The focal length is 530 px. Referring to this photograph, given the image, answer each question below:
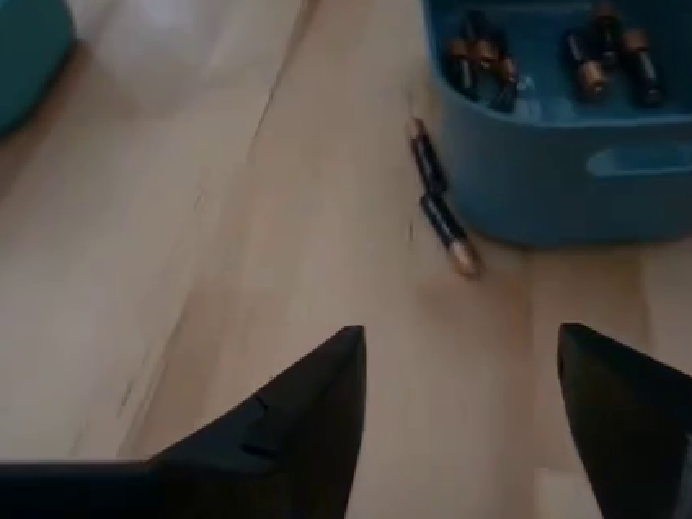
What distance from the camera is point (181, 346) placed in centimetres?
21.4

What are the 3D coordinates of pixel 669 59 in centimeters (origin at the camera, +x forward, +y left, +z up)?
(25.2, -16.6, 10.3)

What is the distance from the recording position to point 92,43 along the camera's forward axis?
13.78 inches

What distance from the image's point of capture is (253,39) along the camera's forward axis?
33.3 centimetres

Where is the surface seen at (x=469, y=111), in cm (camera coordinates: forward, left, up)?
(16.2, -3.9, 4.6)

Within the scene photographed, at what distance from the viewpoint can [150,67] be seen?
32.6cm

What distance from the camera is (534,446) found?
0.567 ft

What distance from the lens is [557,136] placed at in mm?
152

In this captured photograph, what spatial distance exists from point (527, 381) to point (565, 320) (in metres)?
0.030

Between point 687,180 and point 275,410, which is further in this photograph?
point 687,180

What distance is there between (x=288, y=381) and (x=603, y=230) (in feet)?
0.537

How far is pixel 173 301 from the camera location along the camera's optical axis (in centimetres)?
22.7

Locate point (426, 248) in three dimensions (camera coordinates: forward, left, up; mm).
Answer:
(226, -35, 5)

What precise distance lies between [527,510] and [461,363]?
0.054 meters

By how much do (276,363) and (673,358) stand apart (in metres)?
0.149

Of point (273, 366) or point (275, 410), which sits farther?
point (273, 366)

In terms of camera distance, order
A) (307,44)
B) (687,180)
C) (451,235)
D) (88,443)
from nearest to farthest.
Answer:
(687,180) < (88,443) < (451,235) < (307,44)

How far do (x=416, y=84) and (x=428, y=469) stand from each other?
204mm

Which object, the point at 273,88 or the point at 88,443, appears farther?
the point at 273,88

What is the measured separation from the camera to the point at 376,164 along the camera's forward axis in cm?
25.9

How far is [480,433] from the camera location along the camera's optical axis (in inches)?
7.02

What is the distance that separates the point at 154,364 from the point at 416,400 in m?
0.102

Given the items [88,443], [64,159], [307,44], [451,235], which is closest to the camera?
[88,443]
